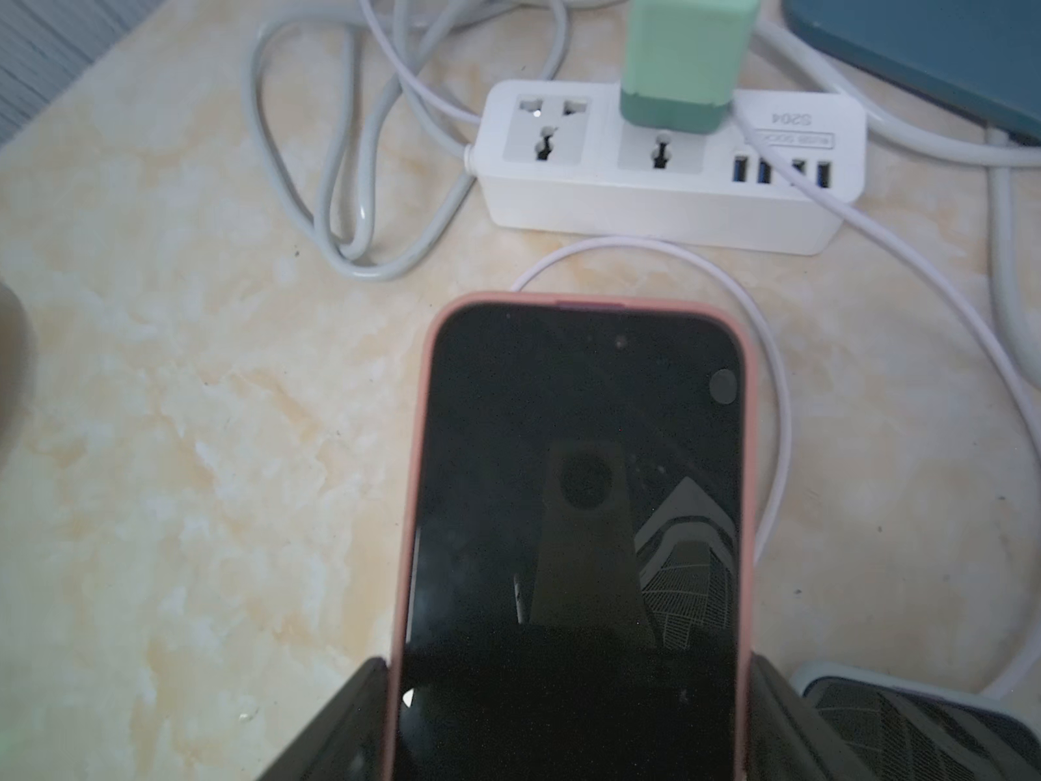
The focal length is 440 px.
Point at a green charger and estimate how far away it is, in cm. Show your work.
Pixel: (688, 39)
Edges: (626, 55), (740, 68)
Size in pixels = sqrt((740 - 626)^2 + (68 - 55)^2) = 115 px
Physical size ≈ 4.0 cm
Distance from the camera = focal length * physical size / size in pixels = 440 * 4.0 / 115 = 15.3 cm
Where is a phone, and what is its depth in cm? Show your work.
Pixel: (514, 562)
Edges: (403, 534), (752, 549)
Size in pixels = sqrt((752 - 403)^2 + (549 - 534)^2) = 349 px
Physical size ≈ 6.9 cm
Distance from the camera = focal length * physical size / size in pixels = 440 * 6.9 / 349 = 8.7 cm
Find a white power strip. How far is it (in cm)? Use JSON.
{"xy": [575, 172], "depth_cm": 18.3}
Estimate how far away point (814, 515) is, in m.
0.170
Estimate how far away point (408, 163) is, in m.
0.231
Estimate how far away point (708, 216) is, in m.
0.185
